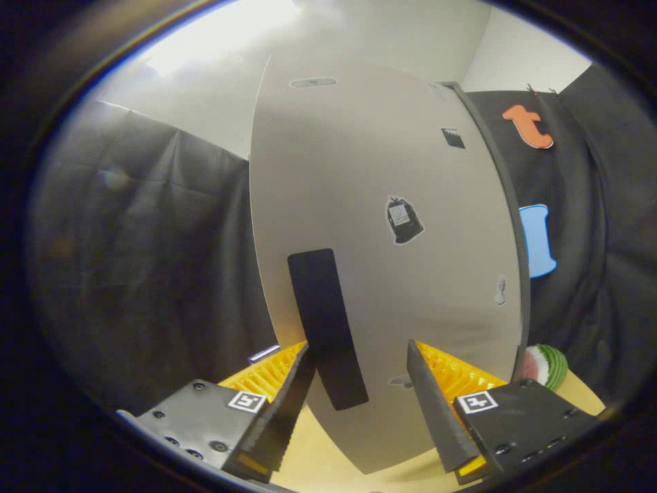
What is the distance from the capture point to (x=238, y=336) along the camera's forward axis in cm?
78.1

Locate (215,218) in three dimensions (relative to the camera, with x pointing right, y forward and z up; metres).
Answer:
(-0.504, 0.894, 0.144)

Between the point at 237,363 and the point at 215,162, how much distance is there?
1.036 m

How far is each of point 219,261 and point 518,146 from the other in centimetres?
136.3

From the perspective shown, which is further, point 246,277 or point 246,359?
point 246,277

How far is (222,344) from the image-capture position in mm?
720

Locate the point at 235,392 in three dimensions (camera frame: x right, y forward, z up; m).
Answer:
(-0.043, 0.069, -0.068)

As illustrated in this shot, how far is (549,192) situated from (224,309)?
1396mm

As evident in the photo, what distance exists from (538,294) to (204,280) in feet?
4.323

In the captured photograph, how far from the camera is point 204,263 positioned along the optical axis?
2.596 feet

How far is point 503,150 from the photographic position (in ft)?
2.084

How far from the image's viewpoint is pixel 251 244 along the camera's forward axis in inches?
41.30

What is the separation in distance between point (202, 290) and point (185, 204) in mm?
394

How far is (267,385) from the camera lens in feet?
0.283

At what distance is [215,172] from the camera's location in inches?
36.95

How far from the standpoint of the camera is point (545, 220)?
544mm

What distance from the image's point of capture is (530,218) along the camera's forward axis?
1.920 feet

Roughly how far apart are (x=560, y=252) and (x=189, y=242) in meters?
1.452

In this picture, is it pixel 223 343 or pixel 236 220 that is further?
pixel 236 220

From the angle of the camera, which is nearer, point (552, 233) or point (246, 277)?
point (552, 233)

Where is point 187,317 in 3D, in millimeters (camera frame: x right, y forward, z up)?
(-535, 670, -282)
